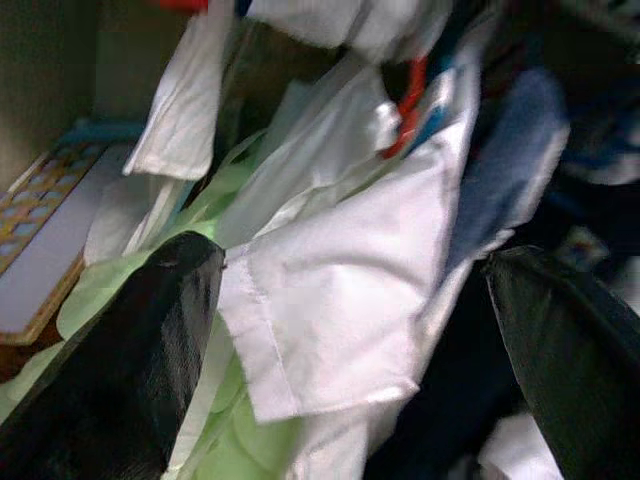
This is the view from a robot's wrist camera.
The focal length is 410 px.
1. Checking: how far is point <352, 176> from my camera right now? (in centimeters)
28.6
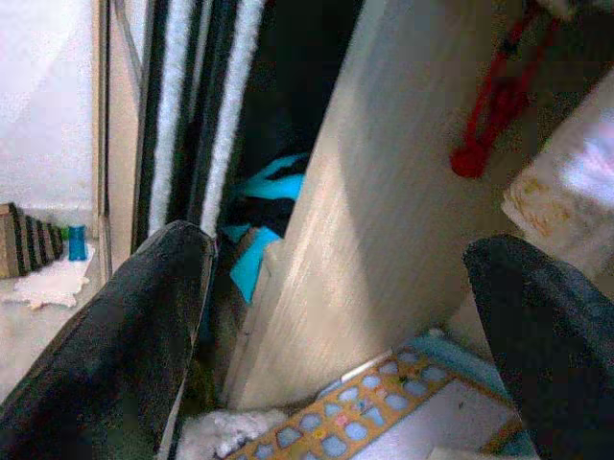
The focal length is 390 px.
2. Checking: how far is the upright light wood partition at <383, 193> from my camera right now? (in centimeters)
40.0
